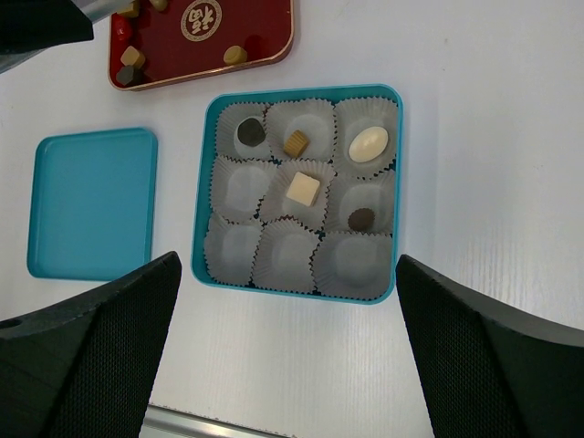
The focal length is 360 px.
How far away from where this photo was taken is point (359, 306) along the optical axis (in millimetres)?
337

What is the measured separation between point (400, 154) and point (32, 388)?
27.7 centimetres

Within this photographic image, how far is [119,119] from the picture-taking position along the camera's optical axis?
44.7 cm

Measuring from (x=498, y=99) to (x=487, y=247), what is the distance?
135 millimetres

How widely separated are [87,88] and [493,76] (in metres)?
0.481

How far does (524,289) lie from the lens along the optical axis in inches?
11.76

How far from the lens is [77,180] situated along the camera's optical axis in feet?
1.498

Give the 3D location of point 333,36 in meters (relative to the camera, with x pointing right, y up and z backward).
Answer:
(0.042, 0.192, -0.373)

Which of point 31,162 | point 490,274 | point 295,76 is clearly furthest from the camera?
point 31,162

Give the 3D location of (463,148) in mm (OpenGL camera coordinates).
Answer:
(155, 64, -325)

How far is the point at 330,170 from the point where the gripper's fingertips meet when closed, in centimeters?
19.7

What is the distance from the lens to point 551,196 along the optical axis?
0.984 feet

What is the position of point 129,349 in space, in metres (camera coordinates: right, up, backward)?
(-0.048, -0.038, -0.104)

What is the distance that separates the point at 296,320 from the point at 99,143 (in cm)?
33.3

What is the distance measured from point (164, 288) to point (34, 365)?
0.213 ft

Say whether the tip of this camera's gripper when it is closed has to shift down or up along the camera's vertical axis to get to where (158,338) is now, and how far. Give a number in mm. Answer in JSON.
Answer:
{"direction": "down", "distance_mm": 24}

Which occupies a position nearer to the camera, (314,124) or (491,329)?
(491,329)

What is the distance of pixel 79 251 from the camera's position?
17.42 inches

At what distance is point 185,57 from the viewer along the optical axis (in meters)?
0.424

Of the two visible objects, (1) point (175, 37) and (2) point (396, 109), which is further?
(1) point (175, 37)

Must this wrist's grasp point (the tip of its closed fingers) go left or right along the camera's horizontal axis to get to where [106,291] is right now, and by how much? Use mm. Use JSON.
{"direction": "left", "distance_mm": 50}

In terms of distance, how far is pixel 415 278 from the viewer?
0.418 feet

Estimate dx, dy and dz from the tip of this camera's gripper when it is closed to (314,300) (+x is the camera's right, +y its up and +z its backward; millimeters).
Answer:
(23, -62, -202)

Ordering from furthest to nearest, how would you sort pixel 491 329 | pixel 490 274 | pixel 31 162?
pixel 31 162 → pixel 490 274 → pixel 491 329

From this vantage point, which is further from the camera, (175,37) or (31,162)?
(31,162)

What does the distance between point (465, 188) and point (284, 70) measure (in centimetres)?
22.2

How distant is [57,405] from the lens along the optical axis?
7.3cm
